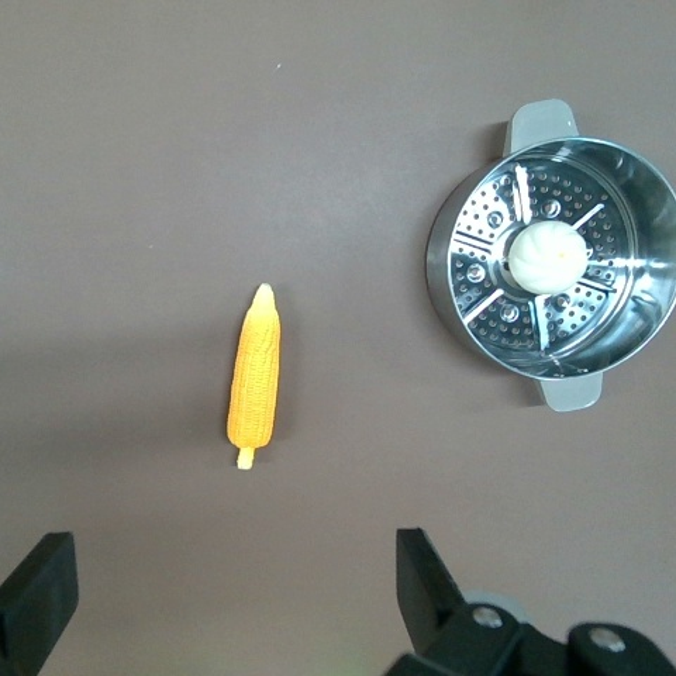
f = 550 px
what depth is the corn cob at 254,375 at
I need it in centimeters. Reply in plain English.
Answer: The corn cob at 254,375 sits 58.3 centimeters from the camera.
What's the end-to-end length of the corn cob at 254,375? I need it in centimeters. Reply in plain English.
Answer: Taking its longest dimension, the corn cob at 254,375 measures about 21.1 centimeters.
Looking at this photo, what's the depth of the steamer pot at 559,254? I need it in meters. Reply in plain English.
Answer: The camera sees the steamer pot at 559,254 at a depth of 0.559 meters.
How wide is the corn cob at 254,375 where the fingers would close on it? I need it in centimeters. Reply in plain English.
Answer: The true width of the corn cob at 254,375 is 5.0 centimeters.
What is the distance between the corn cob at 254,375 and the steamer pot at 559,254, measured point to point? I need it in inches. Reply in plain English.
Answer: Measured in 3D, the distance from the corn cob at 254,375 to the steamer pot at 559,254 is 13.4 inches.
